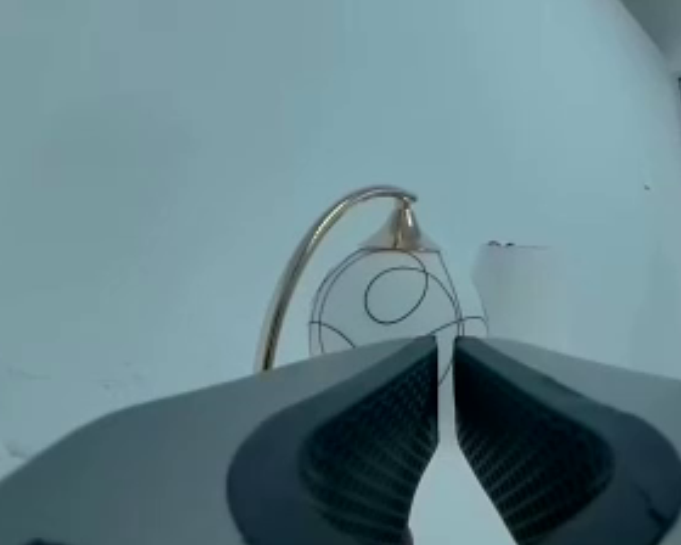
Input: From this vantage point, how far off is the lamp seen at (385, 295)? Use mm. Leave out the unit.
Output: 242
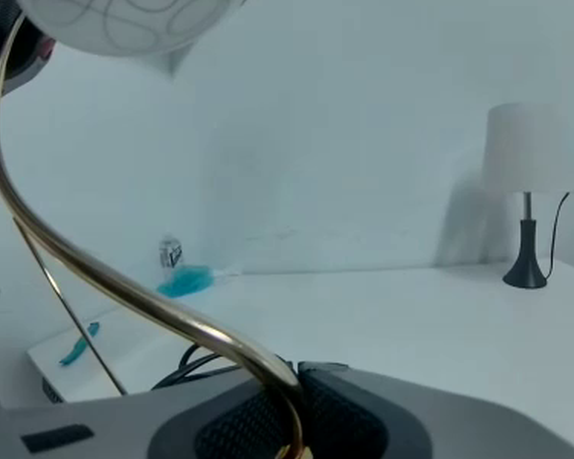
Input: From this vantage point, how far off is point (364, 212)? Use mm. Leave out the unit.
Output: 621
